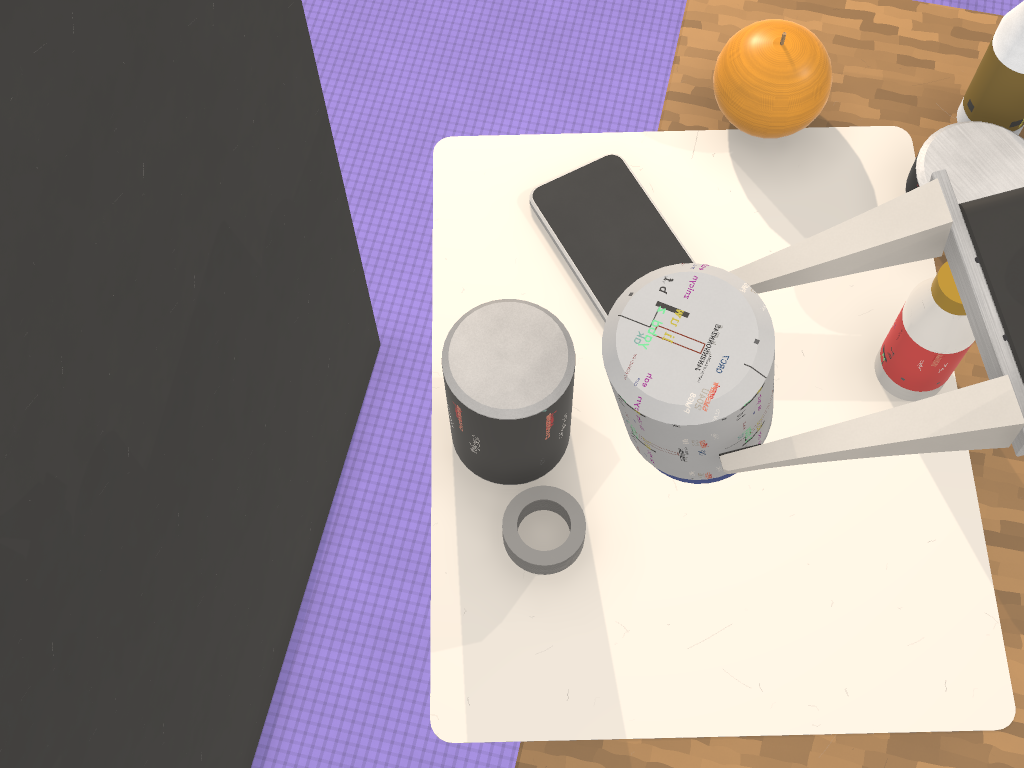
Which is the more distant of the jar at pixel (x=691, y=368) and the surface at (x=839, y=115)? The surface at (x=839, y=115)
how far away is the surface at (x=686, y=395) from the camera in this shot 0.476 m
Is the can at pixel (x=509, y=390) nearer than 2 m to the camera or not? Yes
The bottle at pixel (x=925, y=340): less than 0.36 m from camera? No
